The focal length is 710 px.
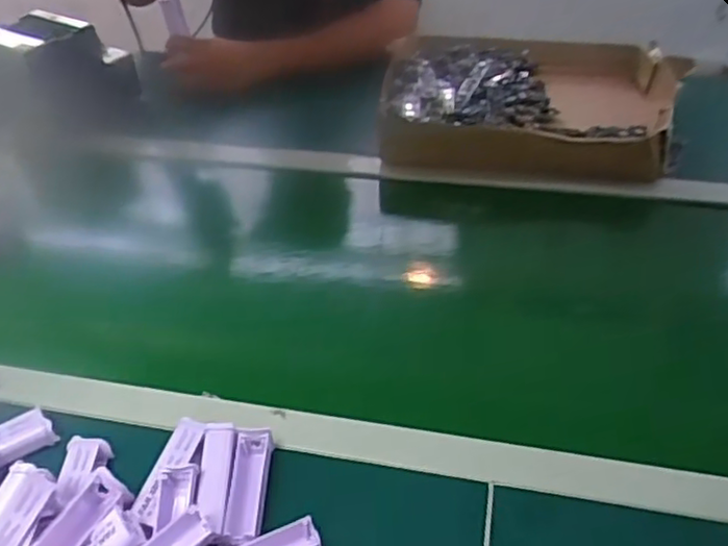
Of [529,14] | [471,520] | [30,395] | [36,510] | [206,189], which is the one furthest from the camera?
[529,14]

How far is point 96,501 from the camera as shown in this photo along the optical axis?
21.61 inches

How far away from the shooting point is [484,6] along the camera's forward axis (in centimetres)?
204.1

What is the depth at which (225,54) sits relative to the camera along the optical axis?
113.8 cm

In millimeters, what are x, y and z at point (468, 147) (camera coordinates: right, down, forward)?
(136, -164, 932)

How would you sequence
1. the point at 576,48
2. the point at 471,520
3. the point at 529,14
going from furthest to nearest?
the point at 529,14 > the point at 576,48 > the point at 471,520

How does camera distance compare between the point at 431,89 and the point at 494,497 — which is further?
the point at 431,89

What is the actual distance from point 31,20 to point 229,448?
791 millimetres

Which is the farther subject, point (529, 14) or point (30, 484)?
point (529, 14)

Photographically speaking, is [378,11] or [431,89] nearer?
[431,89]

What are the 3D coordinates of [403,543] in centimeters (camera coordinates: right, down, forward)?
(3.2, 21.9, 57.6)

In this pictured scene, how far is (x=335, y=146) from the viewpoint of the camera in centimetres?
116.8

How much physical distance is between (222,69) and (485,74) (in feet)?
1.415

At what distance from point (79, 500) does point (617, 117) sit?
853 mm

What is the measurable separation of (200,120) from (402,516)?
82.4cm

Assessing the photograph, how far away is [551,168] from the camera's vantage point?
0.918 metres

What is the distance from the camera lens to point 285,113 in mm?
1173

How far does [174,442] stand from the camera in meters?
0.608

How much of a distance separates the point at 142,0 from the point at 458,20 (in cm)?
115.1

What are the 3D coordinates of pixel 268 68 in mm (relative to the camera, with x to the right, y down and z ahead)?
(-156, -332, 1144)

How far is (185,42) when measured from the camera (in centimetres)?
111.6

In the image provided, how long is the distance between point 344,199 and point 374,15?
425 mm

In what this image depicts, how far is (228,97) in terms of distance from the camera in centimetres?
117.3
